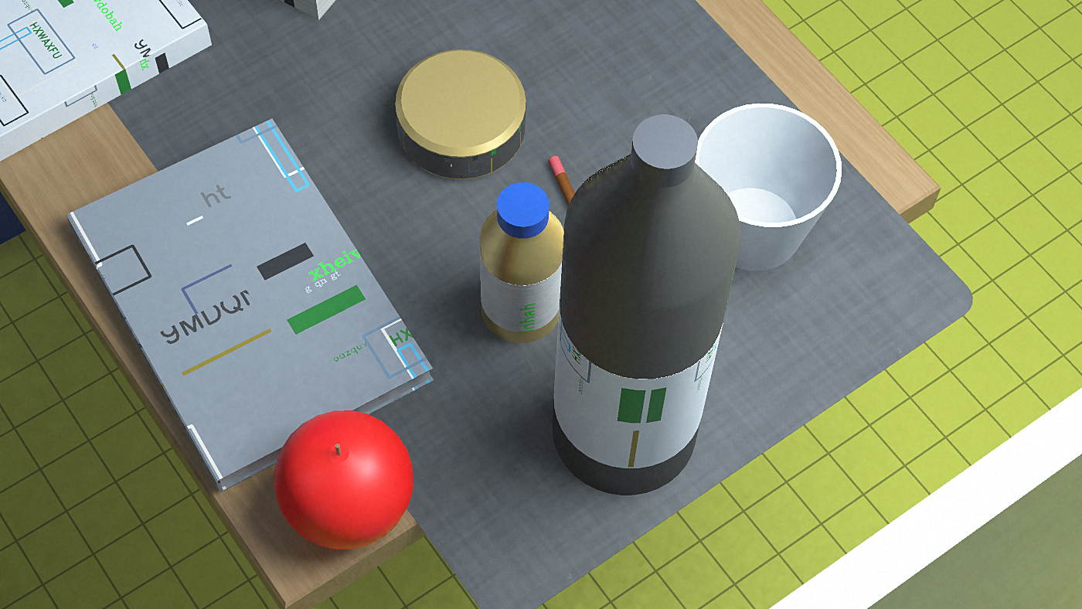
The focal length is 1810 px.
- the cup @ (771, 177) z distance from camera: 117.3 cm.
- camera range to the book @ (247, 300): 112.1 cm.
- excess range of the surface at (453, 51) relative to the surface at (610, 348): 27.0 cm.
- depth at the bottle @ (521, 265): 105.1 cm.
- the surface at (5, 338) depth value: 191.9 cm.
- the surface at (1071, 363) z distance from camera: 193.0 cm.
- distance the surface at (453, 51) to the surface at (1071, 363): 99.2 cm.
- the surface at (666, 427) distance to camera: 100.6 cm.
